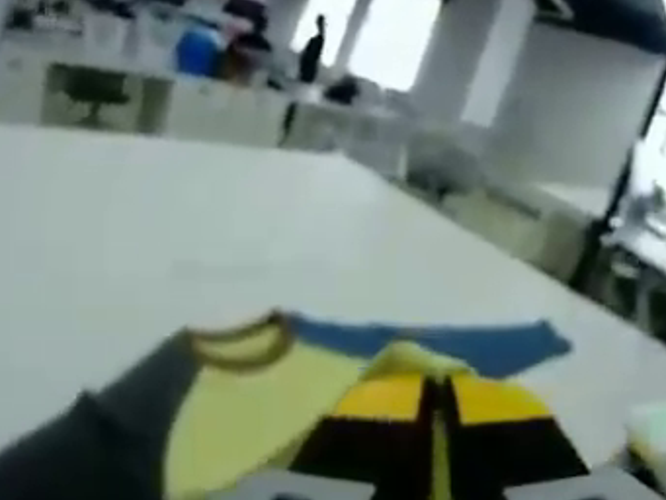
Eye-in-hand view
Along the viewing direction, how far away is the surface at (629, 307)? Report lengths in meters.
1.910 m
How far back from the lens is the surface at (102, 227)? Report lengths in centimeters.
55.7 cm
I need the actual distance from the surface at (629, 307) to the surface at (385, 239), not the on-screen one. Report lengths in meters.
1.912 m
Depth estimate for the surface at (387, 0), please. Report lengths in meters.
5.311 m
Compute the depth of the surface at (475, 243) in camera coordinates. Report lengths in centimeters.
96.4 cm
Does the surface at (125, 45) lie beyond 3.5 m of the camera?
No
